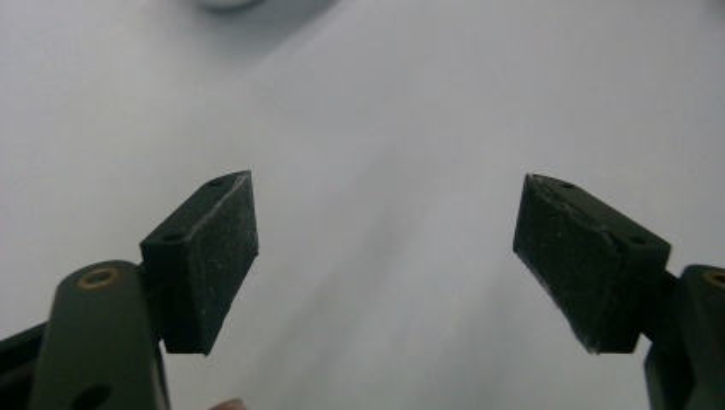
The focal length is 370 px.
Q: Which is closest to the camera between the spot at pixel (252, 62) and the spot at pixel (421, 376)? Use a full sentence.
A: Between the spot at pixel (252, 62) and the spot at pixel (421, 376), the lens is nearest to the spot at pixel (421, 376).
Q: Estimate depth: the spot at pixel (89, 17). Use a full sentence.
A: The distance from the camera to the spot at pixel (89, 17) is 22.5 cm.
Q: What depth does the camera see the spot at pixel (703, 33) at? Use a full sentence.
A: Relative to the camera, the spot at pixel (703, 33) sits at a depth of 24.0 cm.
